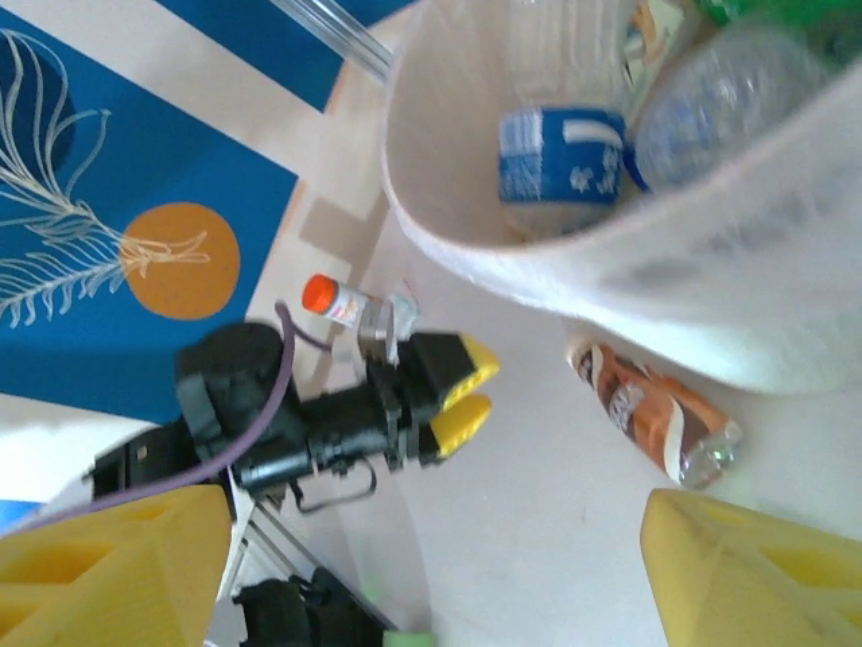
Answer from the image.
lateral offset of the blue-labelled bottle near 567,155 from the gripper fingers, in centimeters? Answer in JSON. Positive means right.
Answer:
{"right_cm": 6.3}
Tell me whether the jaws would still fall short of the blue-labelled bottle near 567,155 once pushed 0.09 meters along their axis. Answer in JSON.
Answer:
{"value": true}
